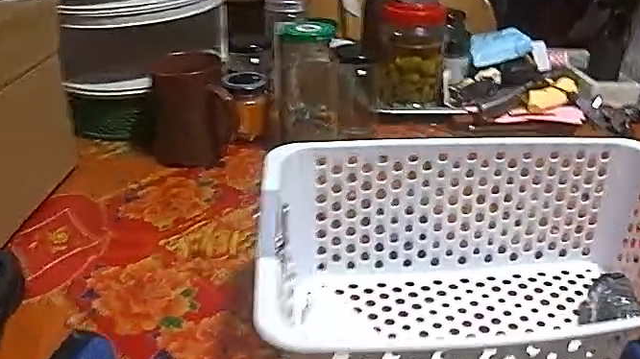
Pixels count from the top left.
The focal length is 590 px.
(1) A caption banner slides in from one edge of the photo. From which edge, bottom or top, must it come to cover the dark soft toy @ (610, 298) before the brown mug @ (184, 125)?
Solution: Bottom.
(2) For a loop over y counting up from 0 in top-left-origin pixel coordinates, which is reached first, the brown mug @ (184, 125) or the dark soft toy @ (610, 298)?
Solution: The brown mug.
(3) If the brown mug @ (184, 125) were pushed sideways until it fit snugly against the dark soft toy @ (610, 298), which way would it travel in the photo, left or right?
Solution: Right.
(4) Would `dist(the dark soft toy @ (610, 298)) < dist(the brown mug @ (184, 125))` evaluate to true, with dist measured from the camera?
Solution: Yes.
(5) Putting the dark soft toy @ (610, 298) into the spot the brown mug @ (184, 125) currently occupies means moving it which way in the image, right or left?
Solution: Left.
